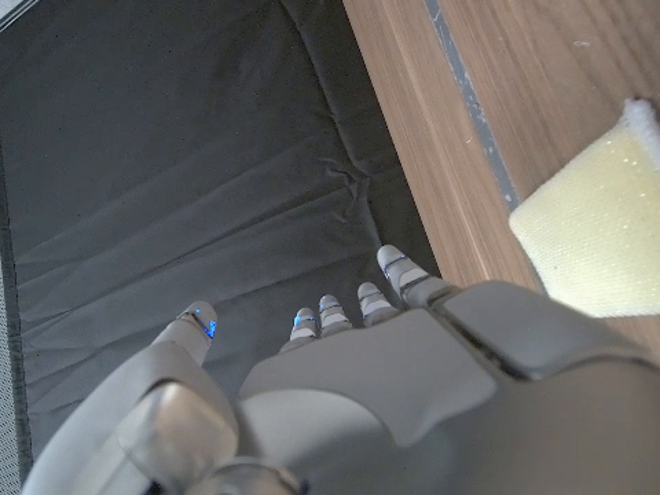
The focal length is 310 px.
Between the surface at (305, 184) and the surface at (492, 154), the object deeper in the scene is the surface at (305, 184).
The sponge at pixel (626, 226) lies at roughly 15.4 cm from the camera.
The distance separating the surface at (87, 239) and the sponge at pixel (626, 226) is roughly 77.0 cm.
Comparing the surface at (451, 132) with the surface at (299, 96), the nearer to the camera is the surface at (451, 132).
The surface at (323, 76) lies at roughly 56.1 cm from the camera.
